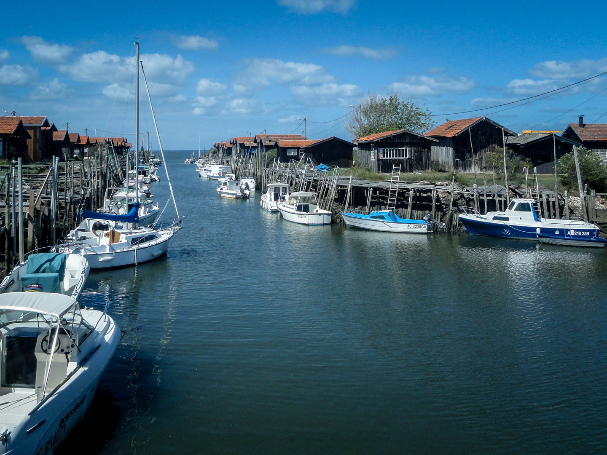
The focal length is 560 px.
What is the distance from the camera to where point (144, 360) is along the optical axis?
13192mm

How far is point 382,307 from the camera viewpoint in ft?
60.6

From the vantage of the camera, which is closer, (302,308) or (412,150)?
(302,308)

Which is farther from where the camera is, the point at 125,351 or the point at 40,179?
the point at 40,179

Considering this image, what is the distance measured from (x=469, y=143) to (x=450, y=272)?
80.8ft

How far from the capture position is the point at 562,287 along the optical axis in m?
21.6

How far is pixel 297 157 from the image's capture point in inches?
2474

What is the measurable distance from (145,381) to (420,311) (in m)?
9.35

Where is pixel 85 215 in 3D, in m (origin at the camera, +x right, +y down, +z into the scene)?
(-9.40, -0.50, 23.61)

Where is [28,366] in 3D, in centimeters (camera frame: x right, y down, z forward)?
(-478, 242, 946)

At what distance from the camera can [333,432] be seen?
1037 cm

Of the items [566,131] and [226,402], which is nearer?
[226,402]

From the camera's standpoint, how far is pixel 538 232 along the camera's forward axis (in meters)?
30.4

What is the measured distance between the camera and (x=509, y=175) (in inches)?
1587

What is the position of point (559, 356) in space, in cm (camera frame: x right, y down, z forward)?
(639, 322, 1446)

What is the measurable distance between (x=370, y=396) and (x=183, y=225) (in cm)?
2588

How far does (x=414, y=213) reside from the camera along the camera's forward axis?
36141 millimetres

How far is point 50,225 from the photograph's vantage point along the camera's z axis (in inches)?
899

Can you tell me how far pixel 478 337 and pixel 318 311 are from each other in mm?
4770

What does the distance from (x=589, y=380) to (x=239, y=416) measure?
798cm

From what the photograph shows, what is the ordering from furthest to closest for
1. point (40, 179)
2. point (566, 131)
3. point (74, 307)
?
point (566, 131)
point (40, 179)
point (74, 307)

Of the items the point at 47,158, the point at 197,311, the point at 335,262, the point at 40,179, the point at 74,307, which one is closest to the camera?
the point at 74,307

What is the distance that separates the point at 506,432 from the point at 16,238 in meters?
16.7
